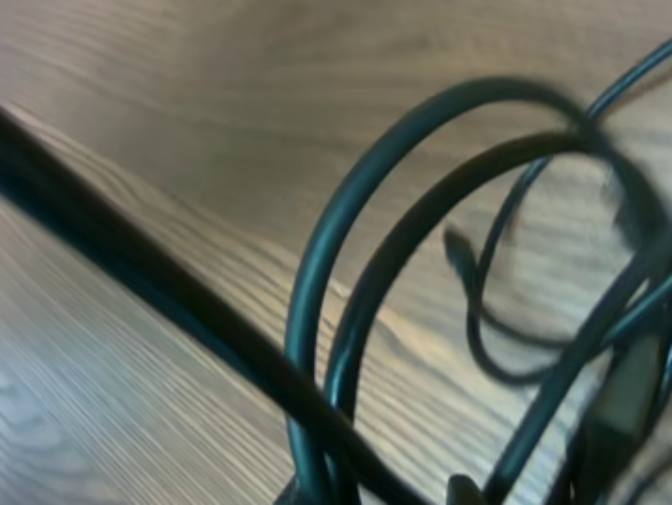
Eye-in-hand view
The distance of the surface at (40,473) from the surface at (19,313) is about 0.108 m.
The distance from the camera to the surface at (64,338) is 0.394 m.
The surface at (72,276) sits 0.401 m from the camera.
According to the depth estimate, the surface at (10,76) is 0.495 m from the camera.
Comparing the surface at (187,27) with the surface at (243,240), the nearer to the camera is the surface at (243,240).
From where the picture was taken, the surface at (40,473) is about 0.384 m away.
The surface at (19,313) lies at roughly 0.428 m from the camera.
